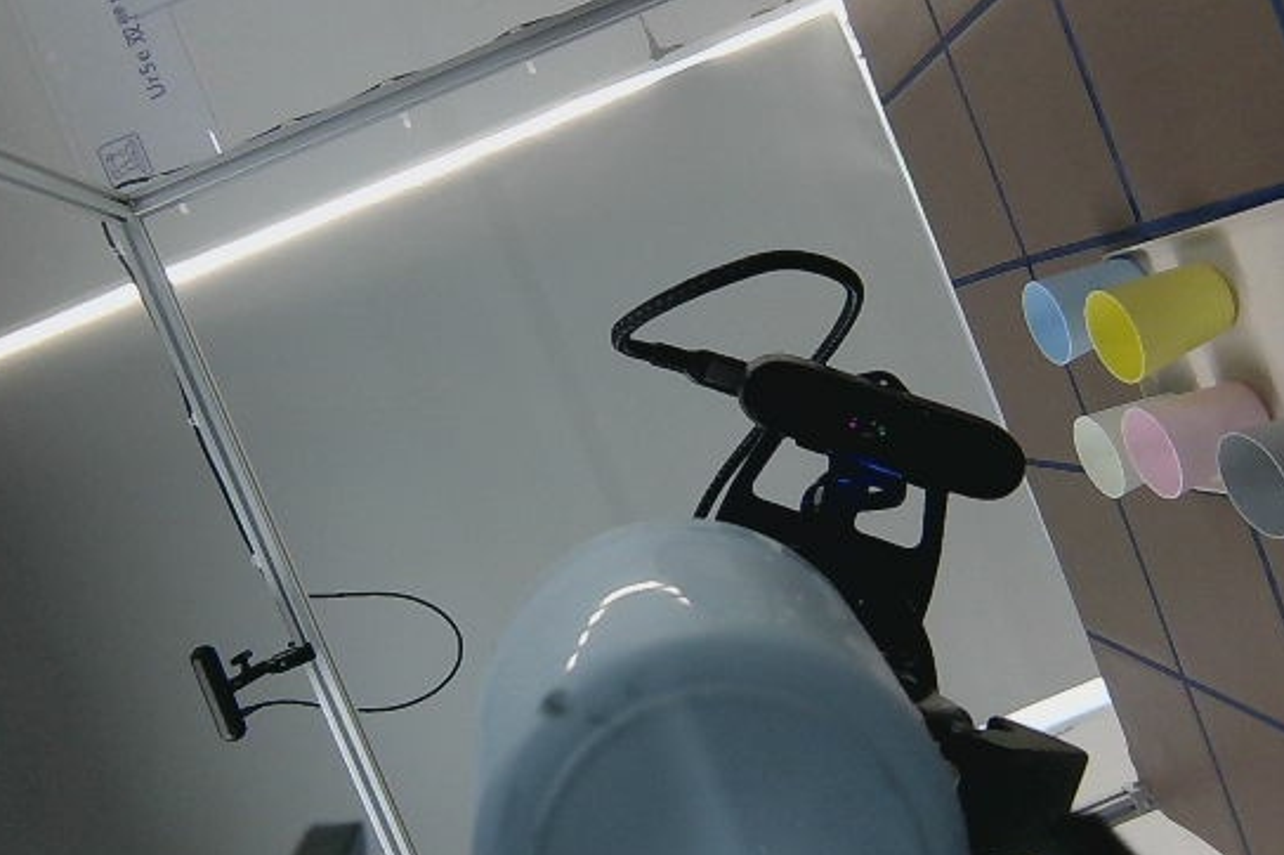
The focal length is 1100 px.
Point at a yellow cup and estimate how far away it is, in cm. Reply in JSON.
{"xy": [1148, 320], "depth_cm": 80.7}
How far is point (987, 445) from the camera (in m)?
0.332
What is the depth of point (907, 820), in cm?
13.1
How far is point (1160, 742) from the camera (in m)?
1.308
